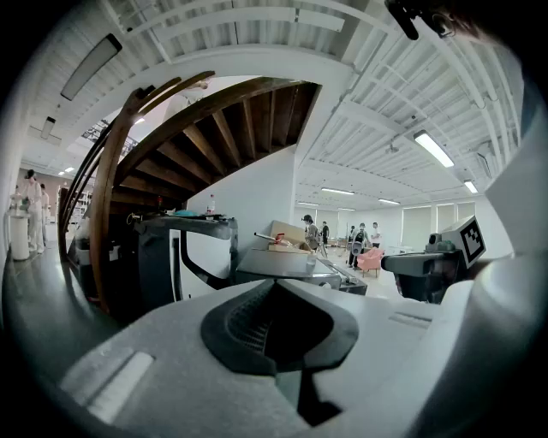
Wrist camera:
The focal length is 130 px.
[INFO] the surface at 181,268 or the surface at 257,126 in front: surface at 181,268
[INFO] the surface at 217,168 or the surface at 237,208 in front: surface at 217,168
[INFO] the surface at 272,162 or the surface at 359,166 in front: surface at 272,162
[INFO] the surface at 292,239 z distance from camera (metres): 2.06
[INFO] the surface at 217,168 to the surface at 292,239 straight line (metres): 1.58
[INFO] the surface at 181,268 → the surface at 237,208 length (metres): 1.49
